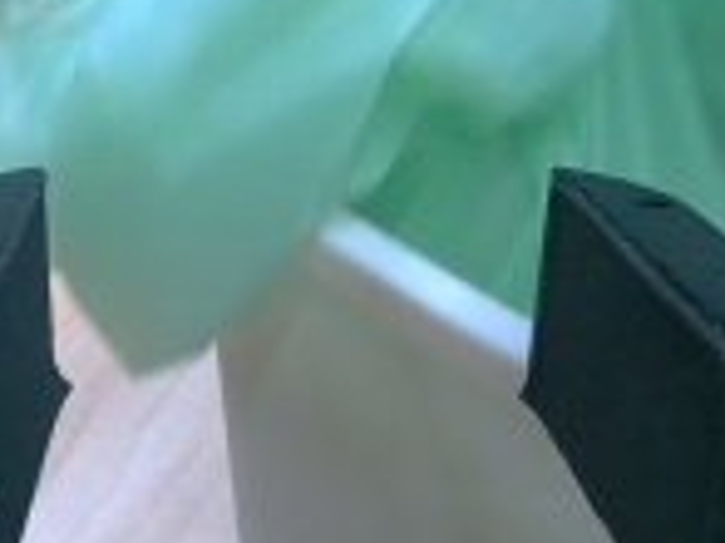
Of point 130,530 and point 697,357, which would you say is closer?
point 697,357

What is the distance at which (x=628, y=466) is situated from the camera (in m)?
0.094

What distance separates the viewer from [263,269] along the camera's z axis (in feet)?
0.477

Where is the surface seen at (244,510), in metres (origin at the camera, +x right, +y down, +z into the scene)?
(-0.025, 0.049, 0.220)

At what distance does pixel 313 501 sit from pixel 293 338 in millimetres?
42

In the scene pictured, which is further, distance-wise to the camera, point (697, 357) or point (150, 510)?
point (150, 510)

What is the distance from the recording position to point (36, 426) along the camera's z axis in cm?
9.9

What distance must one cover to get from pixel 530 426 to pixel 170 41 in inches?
2.53

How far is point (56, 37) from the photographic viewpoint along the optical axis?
5.64 inches

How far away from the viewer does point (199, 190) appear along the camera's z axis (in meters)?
0.137

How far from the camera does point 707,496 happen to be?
3.25 inches

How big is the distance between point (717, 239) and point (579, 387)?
1.9cm

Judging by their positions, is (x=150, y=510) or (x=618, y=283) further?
(x=150, y=510)

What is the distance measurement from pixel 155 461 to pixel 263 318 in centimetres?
12.8

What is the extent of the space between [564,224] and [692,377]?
0.025m

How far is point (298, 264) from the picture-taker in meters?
0.152

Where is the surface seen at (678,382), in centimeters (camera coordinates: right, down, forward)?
(2.4, 0.8, 8.6)

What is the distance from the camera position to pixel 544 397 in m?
0.113

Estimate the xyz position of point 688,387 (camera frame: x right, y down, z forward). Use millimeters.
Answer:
(24, 9, 85)

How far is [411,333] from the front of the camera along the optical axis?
13.9cm

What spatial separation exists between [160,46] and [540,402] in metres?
0.060
